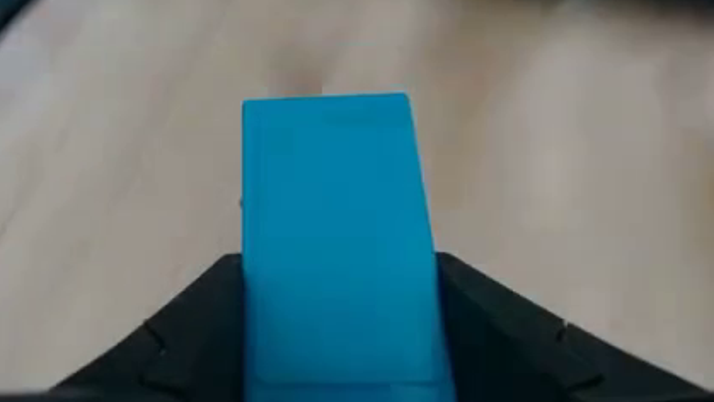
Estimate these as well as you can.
1. Range to point (145, 135)?
(A) 26 in (B) 12 in
B
2. Please determine whether point (205, 41) is closer to the camera than point (346, 118).
(A) No (B) Yes
A
3. Point (697, 160) is how far from the camera?
(A) 25 in (B) 45 in (C) 14 in
C
4. Figure out whether point (510, 212) or point (82, 223) is nearer the camera.
(A) point (510, 212) (B) point (82, 223)
B
5. In this image, is point (51, 203) over 20 in away from the camera?
(A) Yes (B) No
B
